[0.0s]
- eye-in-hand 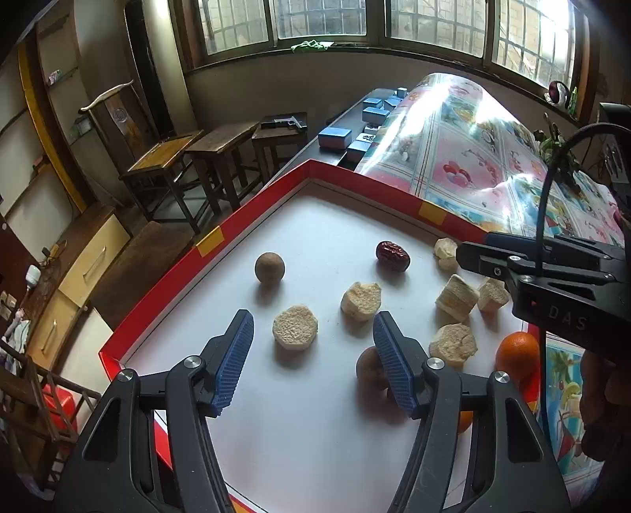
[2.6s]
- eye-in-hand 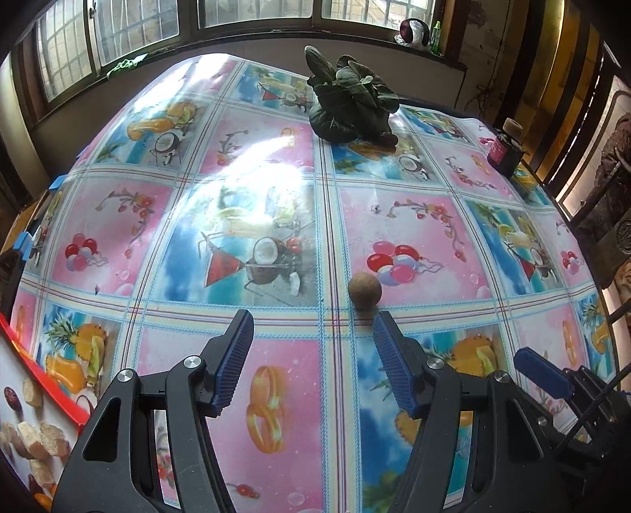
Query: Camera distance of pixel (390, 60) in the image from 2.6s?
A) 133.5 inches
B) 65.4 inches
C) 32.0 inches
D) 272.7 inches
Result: C) 32.0 inches
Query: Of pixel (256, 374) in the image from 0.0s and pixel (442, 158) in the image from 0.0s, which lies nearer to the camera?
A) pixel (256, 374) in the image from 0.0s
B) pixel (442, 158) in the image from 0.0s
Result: A) pixel (256, 374) in the image from 0.0s
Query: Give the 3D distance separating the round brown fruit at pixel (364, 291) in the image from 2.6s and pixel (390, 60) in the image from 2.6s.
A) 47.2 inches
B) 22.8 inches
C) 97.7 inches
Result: A) 47.2 inches
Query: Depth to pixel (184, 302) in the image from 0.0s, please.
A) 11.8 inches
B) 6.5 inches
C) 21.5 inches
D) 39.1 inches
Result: B) 6.5 inches
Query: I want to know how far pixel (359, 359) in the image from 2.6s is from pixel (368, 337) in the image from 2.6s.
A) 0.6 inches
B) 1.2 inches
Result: A) 0.6 inches
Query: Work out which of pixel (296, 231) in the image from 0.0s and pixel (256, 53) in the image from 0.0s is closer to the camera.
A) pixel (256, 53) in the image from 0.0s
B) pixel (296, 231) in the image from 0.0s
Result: B) pixel (296, 231) in the image from 0.0s
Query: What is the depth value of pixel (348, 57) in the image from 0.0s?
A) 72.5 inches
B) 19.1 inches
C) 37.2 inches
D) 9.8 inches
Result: C) 37.2 inches
